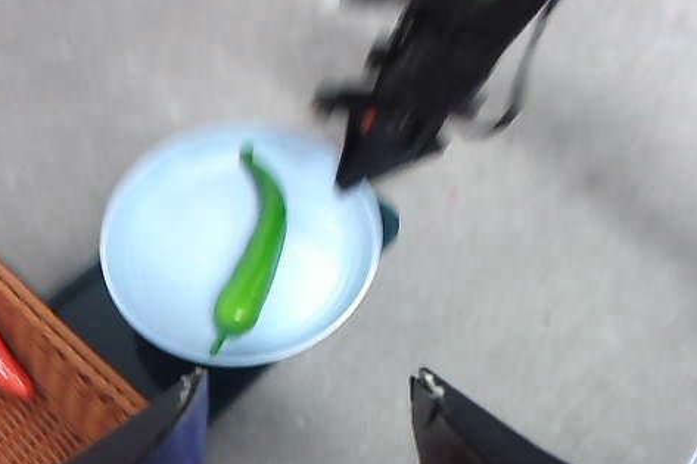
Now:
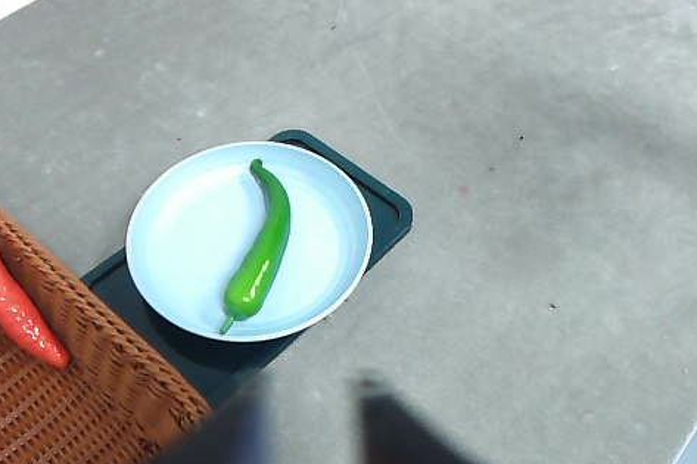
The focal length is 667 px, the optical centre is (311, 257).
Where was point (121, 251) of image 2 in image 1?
[93, 265]
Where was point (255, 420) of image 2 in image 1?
on the gripper
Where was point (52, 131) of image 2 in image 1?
[15, 135]
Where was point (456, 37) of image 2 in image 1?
hidden
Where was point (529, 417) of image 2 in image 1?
hidden
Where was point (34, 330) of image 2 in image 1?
out of view
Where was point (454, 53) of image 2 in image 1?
hidden
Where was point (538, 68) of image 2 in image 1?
[529, 63]
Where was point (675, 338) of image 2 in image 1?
[674, 353]
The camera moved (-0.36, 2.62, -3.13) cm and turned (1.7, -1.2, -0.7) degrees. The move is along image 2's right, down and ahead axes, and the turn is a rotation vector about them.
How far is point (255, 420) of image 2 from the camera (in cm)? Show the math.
In image 1: it moves with the camera, so can't triangulate
Depth ~ 11.6 cm
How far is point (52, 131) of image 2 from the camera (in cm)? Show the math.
In image 1: (15, 135)
Lens distortion: small
With the camera's turn undone = (15, 135) rotated by (-1.7, 1.2, 0.7) degrees = (34, 153)
Shift in y = 153 - 131 = 22 px
Pixels from centre = 153 - 257 = -104 px
Depth = (focal length * move down - pixels from centre * move ahead) / shift = (667 * 2.62 - (-104) * (-3.13)) / 22 = (1747.54 - 325.52) / 22 = 1422.02 / 22 = 64.6 cm
